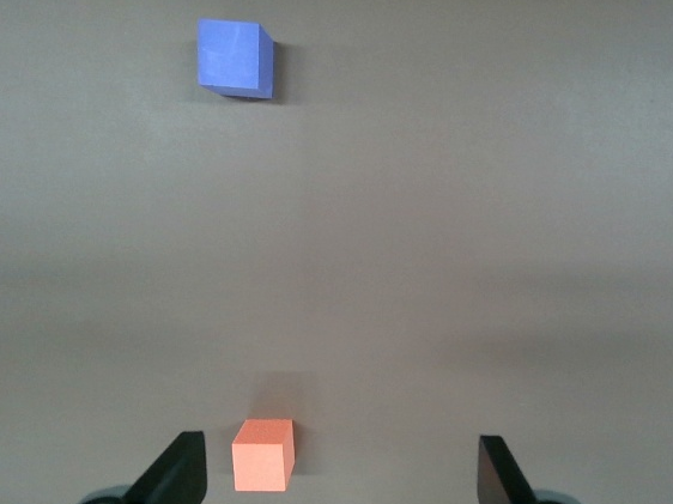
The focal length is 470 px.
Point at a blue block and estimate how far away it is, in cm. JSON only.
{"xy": [234, 48], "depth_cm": 44.5}
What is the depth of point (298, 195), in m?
0.53
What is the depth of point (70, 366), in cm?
58.0
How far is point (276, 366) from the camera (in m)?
0.58
